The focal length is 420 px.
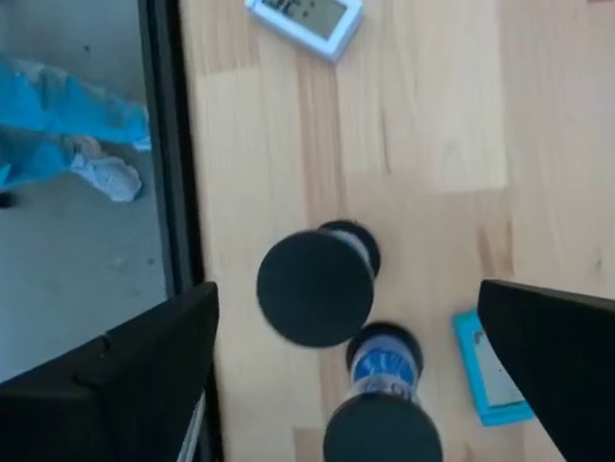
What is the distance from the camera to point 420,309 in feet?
0.81

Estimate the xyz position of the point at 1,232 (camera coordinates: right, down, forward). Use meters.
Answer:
(-0.909, 0.006, 1.246)

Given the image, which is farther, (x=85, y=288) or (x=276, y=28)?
(x=85, y=288)

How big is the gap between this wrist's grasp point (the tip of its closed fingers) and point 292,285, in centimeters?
5.4

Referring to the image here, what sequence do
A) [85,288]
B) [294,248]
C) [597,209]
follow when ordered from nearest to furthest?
[294,248]
[597,209]
[85,288]

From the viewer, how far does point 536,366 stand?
0.275 feet

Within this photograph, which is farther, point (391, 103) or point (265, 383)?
point (265, 383)

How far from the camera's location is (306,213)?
0.844 ft

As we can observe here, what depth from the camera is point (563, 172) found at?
0.23 m

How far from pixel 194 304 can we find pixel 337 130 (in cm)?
18.0

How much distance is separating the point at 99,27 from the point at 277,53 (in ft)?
3.69

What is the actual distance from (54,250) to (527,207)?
4.288 feet

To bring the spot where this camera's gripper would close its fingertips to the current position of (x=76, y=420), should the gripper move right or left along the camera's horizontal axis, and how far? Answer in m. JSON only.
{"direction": "left", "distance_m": 0.044}

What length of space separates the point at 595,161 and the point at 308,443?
0.787 feet

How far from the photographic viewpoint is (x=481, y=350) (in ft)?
0.76

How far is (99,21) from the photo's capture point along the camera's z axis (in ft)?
3.71

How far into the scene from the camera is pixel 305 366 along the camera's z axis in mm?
263

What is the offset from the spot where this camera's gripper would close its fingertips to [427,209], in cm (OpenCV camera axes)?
(5.8, -3.1, 13.5)

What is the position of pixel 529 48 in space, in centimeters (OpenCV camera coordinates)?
(12.4, -10.2, 22.7)

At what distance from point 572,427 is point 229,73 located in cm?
25.0

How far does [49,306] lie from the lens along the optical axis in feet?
4.04

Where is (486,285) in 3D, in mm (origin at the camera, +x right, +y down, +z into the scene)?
(46, 14, 105)

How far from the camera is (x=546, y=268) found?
233mm

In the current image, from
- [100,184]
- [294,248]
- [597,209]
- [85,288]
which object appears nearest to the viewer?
[294,248]

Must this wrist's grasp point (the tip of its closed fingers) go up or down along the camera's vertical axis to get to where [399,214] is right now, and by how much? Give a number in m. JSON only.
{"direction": "up", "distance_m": 0.028}

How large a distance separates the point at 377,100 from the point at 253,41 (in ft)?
0.28

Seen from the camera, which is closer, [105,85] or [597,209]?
[597,209]
